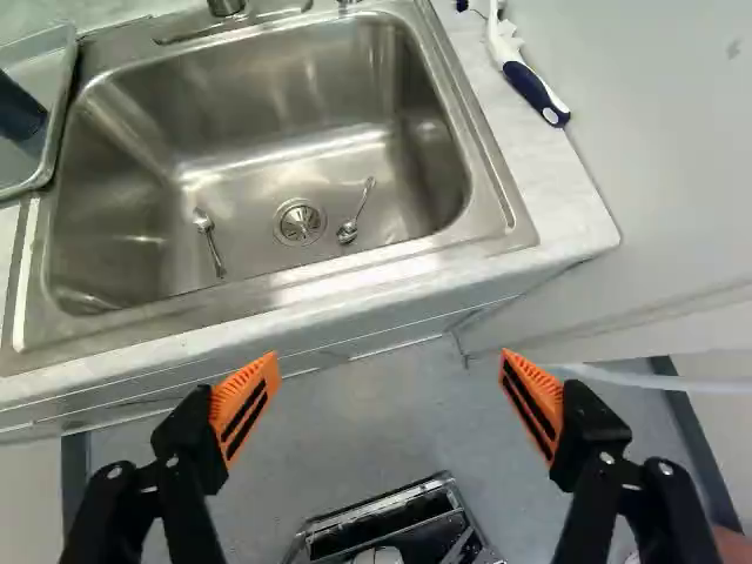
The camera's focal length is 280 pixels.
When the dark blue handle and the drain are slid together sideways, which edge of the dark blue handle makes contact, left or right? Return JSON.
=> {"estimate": "left"}
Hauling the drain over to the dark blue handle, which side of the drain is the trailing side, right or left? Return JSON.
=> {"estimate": "left"}
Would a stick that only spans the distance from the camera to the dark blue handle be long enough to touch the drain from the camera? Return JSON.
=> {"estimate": "no"}
